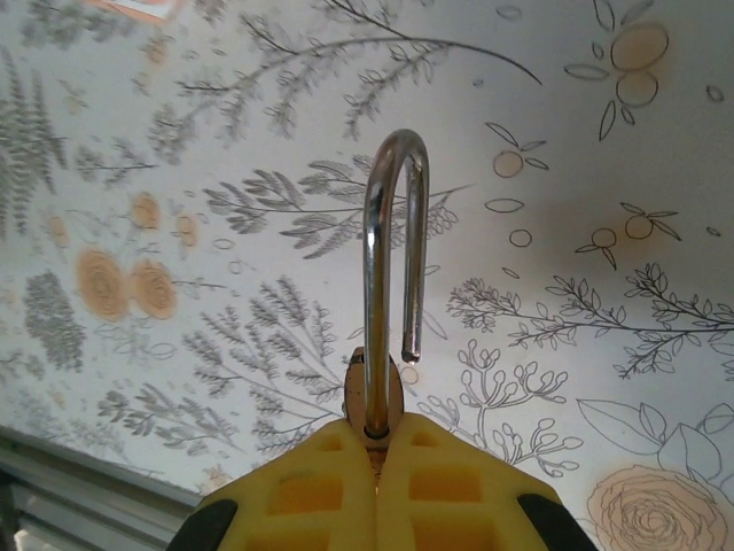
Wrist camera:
How far apart are the spot at pixel (x=468, y=239) and the spot at pixel (x=643, y=114) in real space, point to point? In mm, please. Return JSON. -> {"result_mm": 58}
distance from camera to the spot at pixel (x=663, y=466)? In mm, please. Return JSON. -> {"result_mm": 133}
From this vantage point, how far off is the spot at pixel (x=415, y=495)? In mm, please. Return JSON. -> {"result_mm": 70}
Is the spot at pixel (x=334, y=474) or the spot at pixel (x=361, y=300) the nearer one? Return JSON. -> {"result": "spot at pixel (x=334, y=474)"}
Is the spot at pixel (x=468, y=239) at a shallower depth than the spot at pixel (x=643, y=114)? Return JSON. -> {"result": false}
How far is the spot at pixel (x=716, y=130) from where the picture was taken? In mm, please. Return JSON. -> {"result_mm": 111}
